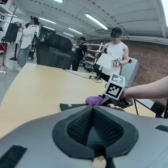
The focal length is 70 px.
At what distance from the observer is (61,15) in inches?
109.19

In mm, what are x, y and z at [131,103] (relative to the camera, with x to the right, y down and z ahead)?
(216, 99, 285)

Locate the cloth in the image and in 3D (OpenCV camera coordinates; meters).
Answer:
(94,99), at (0.053, 0.085, 0.373)

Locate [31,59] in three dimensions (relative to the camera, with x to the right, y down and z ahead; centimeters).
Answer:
(-256.1, -108.0, 294.7)

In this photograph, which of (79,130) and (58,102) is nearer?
(79,130)

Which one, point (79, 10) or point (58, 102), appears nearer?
point (58, 102)

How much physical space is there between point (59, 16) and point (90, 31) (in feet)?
7.590

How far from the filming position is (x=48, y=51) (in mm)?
762

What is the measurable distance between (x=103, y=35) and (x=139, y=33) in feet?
7.383

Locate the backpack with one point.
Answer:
[75, 106]

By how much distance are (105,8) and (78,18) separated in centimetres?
204.5

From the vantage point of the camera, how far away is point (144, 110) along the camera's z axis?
52.2cm

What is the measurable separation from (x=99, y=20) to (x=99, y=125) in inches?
132.72

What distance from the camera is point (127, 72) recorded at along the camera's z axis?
2.343m

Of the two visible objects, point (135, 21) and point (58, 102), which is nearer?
point (58, 102)

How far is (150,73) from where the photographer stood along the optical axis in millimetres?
2043

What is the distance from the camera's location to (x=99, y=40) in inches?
163.30

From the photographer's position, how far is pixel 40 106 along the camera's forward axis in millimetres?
295

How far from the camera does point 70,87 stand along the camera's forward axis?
540mm
